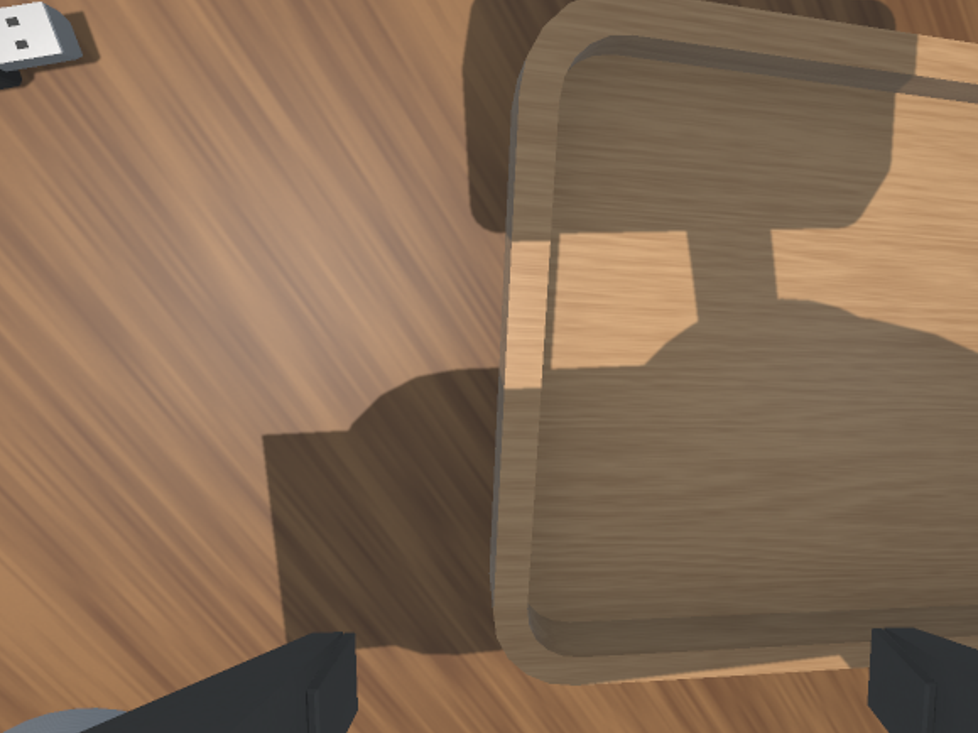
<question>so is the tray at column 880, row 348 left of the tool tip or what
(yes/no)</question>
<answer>no</answer>
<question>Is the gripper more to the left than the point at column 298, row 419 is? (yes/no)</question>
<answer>no</answer>
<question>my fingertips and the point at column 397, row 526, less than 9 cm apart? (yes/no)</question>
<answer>yes</answer>
